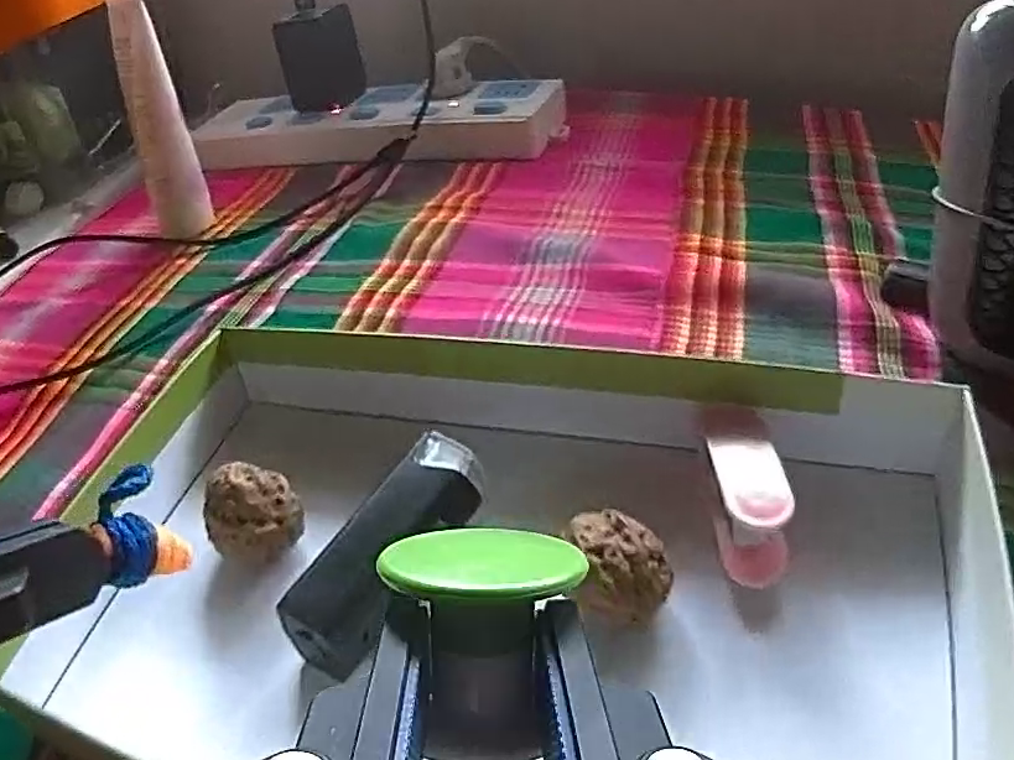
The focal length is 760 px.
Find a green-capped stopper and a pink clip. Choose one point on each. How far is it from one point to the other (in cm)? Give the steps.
Green-capped stopper: pixel (447, 565), depth ≈ 11.6 cm
Pink clip: pixel (757, 498), depth ≈ 17.9 cm
Difference across the image ≈ 7.4 cm
Depth difference = 17.9 − 11.6 = 6.3 cm
Straight-line distance = √(difference across the image² + depth difference²) = √(7.4² + 6.3²) = 9.7 cm
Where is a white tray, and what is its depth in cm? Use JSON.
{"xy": [866, 682], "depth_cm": 16.1}
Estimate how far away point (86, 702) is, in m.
0.19
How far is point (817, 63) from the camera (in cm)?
45.4
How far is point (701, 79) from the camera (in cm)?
49.1
